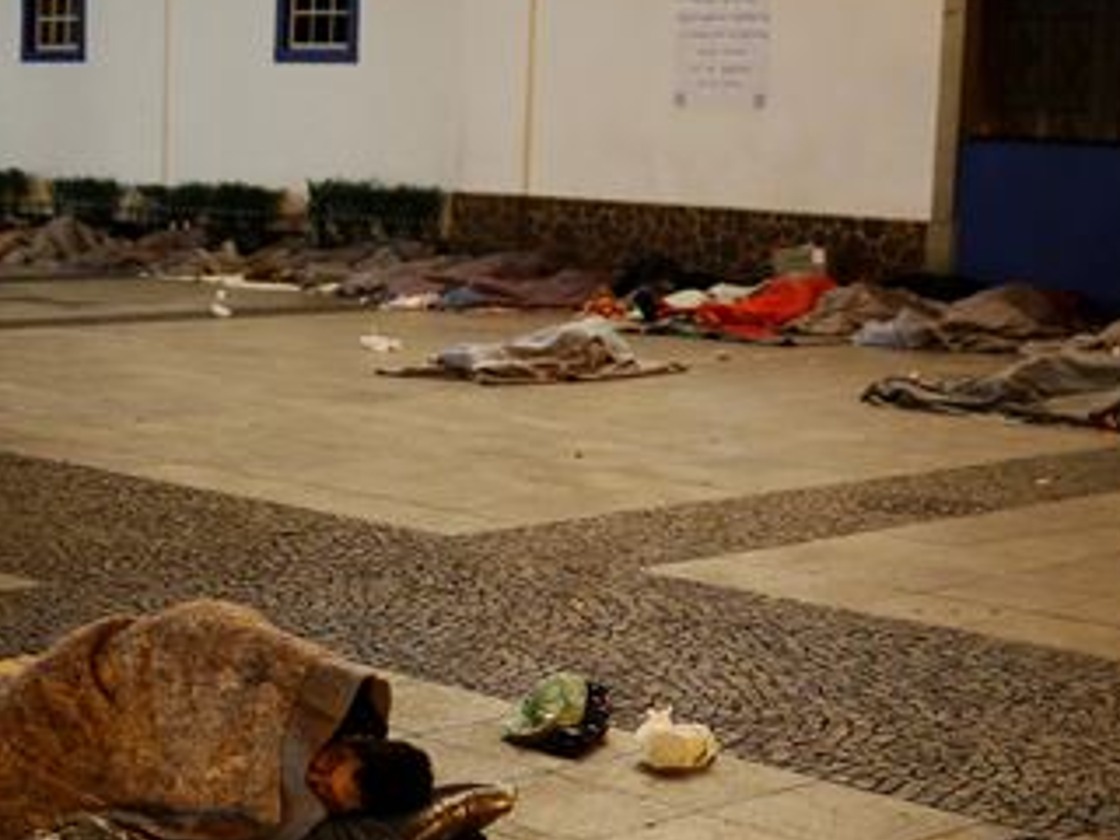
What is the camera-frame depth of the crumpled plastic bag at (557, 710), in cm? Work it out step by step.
Opposite edges: (505, 725), (610, 725)
Actual span across the view ≈ 26.7 cm
Span in pixels = 610 - 505 = 105 px
Focal length ≈ 2410 px
Distance from the camera = focal length × actual span / span in pixels = 2410 × 26.7 / 105 = 612.8 cm
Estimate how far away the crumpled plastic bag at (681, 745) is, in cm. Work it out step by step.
Opposite edges: (632, 741), (719, 742)
Actual span across the view ≈ 21.2 cm
Span in pixels = √((719 - 632)² + (742 - 741)²) = 87 px
Distance from the camera = focal length × actual span / span in pixels = 2410 × 21.2 / 87 = 587.3 cm
